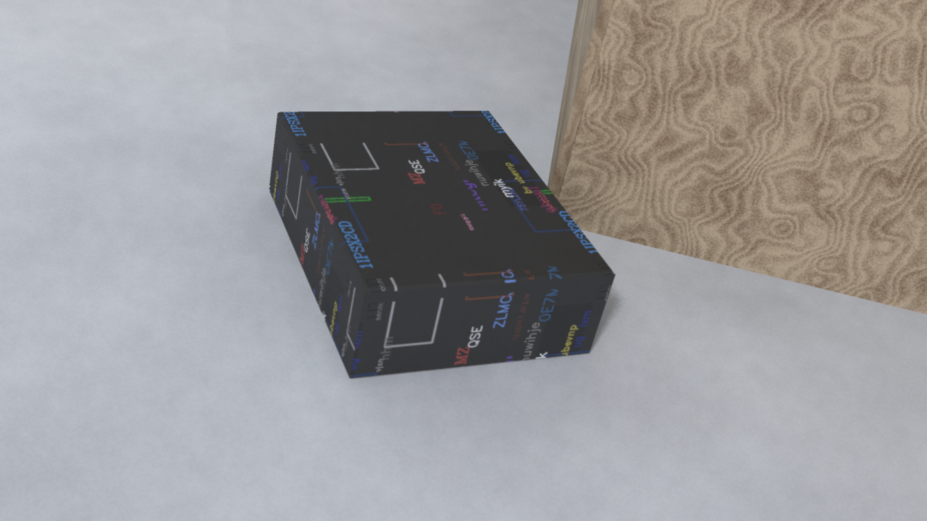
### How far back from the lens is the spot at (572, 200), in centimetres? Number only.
36.5

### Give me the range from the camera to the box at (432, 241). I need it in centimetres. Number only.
29.4

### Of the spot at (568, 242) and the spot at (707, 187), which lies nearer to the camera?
spot at (568, 242)

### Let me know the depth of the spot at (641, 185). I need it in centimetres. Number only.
35.9

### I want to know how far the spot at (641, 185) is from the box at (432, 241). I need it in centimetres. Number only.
9.4

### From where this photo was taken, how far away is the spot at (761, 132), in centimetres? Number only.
34.3

